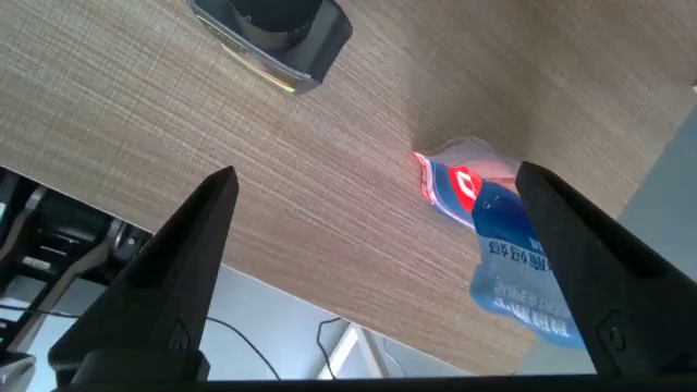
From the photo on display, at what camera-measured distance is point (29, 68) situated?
218 millimetres

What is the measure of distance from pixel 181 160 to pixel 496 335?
32.4 cm

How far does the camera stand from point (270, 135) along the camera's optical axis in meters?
0.259

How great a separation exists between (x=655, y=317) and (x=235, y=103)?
0.800ft

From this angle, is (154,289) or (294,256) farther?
(294,256)

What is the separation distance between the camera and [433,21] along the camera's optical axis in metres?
0.270

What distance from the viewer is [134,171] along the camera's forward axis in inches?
9.58

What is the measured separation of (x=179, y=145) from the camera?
246 mm

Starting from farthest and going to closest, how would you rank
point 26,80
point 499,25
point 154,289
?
point 499,25, point 26,80, point 154,289

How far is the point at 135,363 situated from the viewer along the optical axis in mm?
61

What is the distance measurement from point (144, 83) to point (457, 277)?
29.2 centimetres

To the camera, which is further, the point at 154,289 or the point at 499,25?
the point at 499,25

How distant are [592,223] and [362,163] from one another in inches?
7.84

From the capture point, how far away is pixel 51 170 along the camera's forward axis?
0.231 meters

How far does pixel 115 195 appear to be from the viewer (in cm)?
24.4

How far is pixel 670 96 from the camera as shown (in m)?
0.334

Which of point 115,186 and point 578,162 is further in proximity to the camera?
point 578,162

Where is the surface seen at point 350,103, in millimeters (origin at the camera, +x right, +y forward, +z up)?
(1, 268, 68)

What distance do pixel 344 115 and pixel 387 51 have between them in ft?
0.188

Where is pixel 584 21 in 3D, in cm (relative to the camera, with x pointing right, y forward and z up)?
(19.8, 29.8, 14.6)

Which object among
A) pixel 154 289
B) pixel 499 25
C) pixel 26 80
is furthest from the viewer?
pixel 499 25

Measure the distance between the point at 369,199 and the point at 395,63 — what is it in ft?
0.350

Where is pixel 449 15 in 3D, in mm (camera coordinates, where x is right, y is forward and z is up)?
(77, 272, 137)
